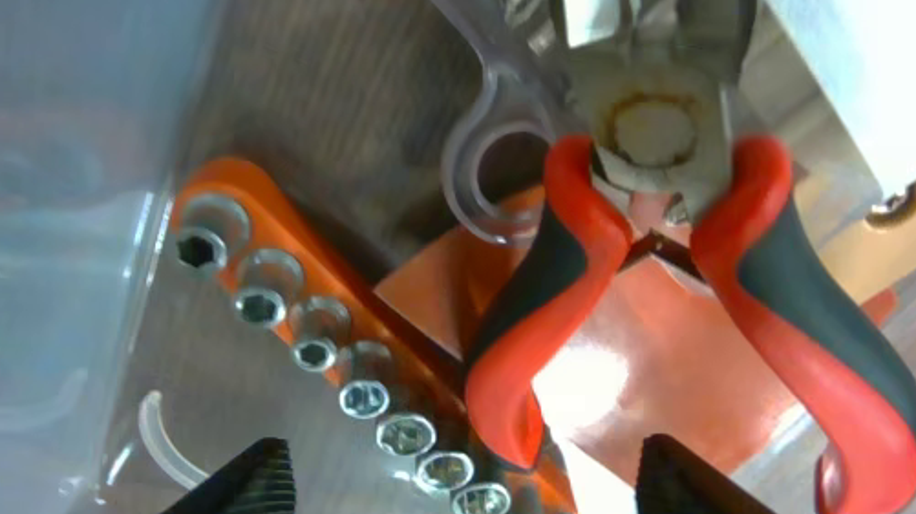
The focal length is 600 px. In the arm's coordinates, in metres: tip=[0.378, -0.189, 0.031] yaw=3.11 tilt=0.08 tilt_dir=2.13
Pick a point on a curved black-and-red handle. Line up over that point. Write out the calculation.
Curved black-and-red handle: at (807, 328)
Spot straight below the gripper: (463, 433)
Offset right in the picture ≈ 0.040 m
Offset up in the picture ≈ 0.035 m
Picture right, in the arm's axes = (cos(yaw), sin(yaw)) = (cos(3.11), sin(3.11)) = (-1.000, 0.032)
Picture up, in the arm's axes = (-sin(yaw), cos(yaw)) = (-0.032, -1.000)
Move = offset right × picture right + offset up × picture up = 0.040 × (-1.000, 0.032) + 0.035 × (-0.032, -1.000) = (-0.041, -0.034) m
New position = tip + move = (0.378, -0.189) + (-0.041, -0.034) = (0.337, -0.223) m
Length of the move = √((-0.041)² + (-0.034)²) = 0.053 m
Lined up already (within 0.02 m)? 0.053 ≥ 0.02, so no
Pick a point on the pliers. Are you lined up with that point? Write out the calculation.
Pliers: at (653, 83)
Spot straight below the gripper: (463, 433)
Offset right in the picture ≈ 0.020 m
Offset up in the picture ≈ 0.062 m
Picture right, in the arm's axes = (cos(yaw), sin(yaw)) = (cos(3.11), sin(3.11)) = (-1.000, 0.032)
Picture up, in the arm's axes = (-sin(yaw), cos(yaw)) = (-0.032, -1.000)
Move = offset right × picture right + offset up × picture up = 0.020 × (-1.000, 0.032) + 0.062 × (-0.032, -1.000) = (-0.022, -0.061) m
New position = tip + move = (0.378, -0.189) + (-0.022, -0.061) = (0.356, -0.250) m
Length of the move = √((-0.022)² + (-0.061)²) = 0.065 m
Lined up (within 0.02 m)? 0.065 ≥ 0.02, so no
